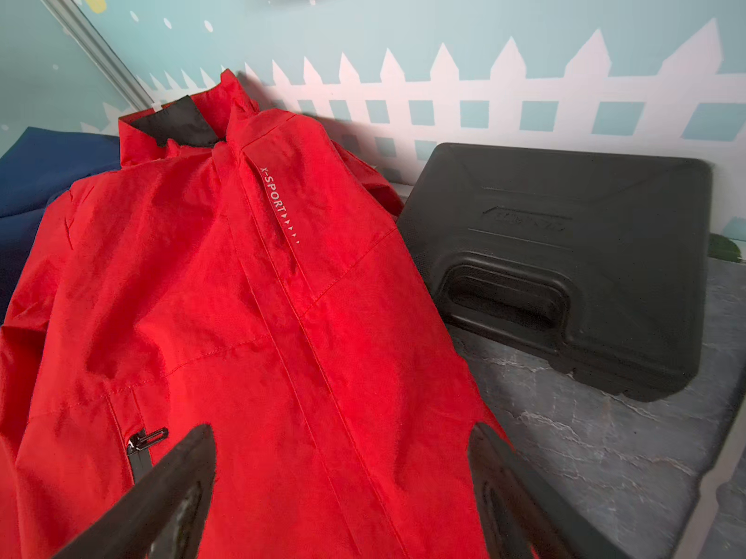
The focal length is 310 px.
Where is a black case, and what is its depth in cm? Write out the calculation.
Pixel: (555, 243)
Edge pixels: (544, 358), (558, 151)
Size in pixels = √((558 - 544)² + (358 - 151)²) = 207 px
Real size ≈ 19.0 cm
Distance = focal length × real size / size in pixels = 310 × 19.0 / 207 = 28.5 cm
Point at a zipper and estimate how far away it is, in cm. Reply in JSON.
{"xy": [139, 445], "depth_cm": 25.6}
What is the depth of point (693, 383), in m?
0.232
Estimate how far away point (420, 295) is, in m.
0.254
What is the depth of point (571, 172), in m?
0.290
